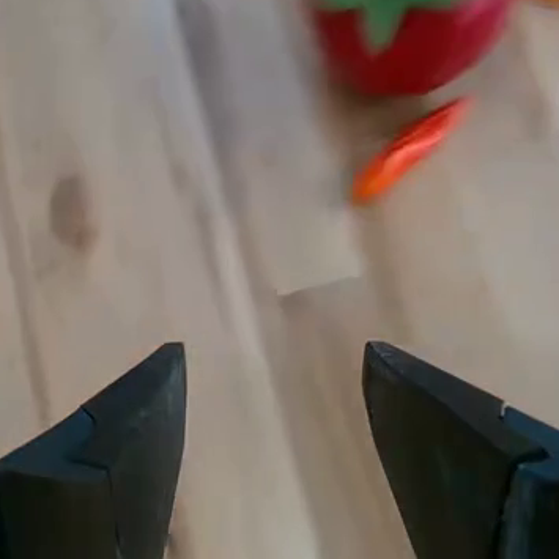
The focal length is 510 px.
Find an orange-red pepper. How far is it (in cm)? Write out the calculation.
Pixel: (407, 148)
Opposite edges: (353, 197), (464, 99)
Apparent size = sqrt((464 - 353)^2 + (197 - 99)^2) = 148 px
True size: about 5.6 cm
Distance = focal length * true size / apparent size = 510 * 5.6 / 148 = 19.3 cm
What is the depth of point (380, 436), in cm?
9.6
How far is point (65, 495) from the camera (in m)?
0.05
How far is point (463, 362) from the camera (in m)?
0.18
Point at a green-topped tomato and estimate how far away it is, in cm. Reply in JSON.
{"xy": [410, 32], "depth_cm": 15.2}
